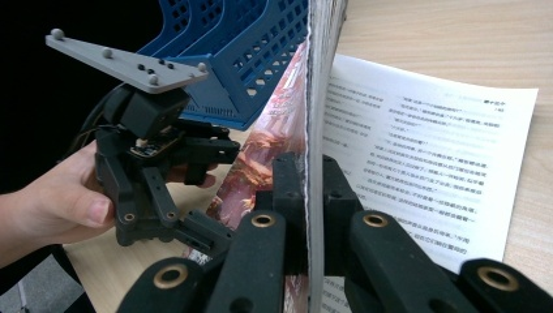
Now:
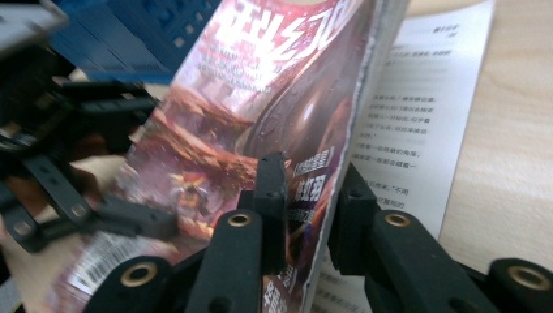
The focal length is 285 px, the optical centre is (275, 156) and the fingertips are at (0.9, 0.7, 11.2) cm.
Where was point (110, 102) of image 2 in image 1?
[203, 139]
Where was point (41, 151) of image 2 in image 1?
[155, 165]
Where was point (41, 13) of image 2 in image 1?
[195, 69]
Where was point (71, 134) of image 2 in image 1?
[173, 157]
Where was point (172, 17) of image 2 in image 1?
[250, 73]
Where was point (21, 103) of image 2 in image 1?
[159, 127]
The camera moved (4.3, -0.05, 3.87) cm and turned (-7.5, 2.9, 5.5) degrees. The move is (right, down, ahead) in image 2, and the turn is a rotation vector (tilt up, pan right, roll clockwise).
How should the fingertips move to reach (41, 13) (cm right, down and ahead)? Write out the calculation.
Same point in image 1: (195, 69)
Lens distortion: small
With the camera's turn undone = (195, 69) rotated by (7.5, -2.9, -5.5) degrees = (164, 34)
Parallax in x = 164 - 41 = 123 px
Pixels from centre = 164 - 275 = -111 px
Depth = (focal length * move right - pixels from centre * move ahead) / parallax = (285 * 4.3 - (-111) * 3.87) / 123 = (1225.5 - (-429.57)) / 123 = 1655.07 / 123 = 13.5 cm
Right of the camera = (x - centre x) * depth / focal length = (41 - 275) * 13.5 / 285 = -11.1 cm
Down from the camera = (y - centre y) * depth / focal length = (13 - 156) * 13.5 / 285 = -6.8 cm
From the fingertips = (right, down, depth) - fingertips = (-11.1, -6.8, 13.5) - (0.9, 0.7, 11.2) = (-12.0, -7.5, 2.3) cm
Is that point where the fingertips would close? no
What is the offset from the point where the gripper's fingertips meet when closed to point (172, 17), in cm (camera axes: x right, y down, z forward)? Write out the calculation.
Same point in image 1: (250, 73)
Lens distortion: small
With the camera's turn undone = (250, 73) rotated by (7.5, -2.9, -5.5) degrees = (224, 34)
Parallax in x = 224 - 172 = 52 px
Pixels from centre = 224 - 275 = -51 px
Depth = (focal length * move right - pixels from centre * move ahead) / parallax = (285 * 4.3 - (-51) * 3.87) / 52 = (1225.5 - (-197.37)) / 52 = 1422.87 / 52 = 27.4 cm
Right of the camera ~ -10.1 cm
Down from the camera ~ -13.5 cm
From the fingertips = (right, down, depth) - fingertips = (-10.1, -13.5, 27.4) - (0.9, 0.7, 11.2) = (-11.0, -14.2, 16.2) cm
Is that point where the fingertips would close? no
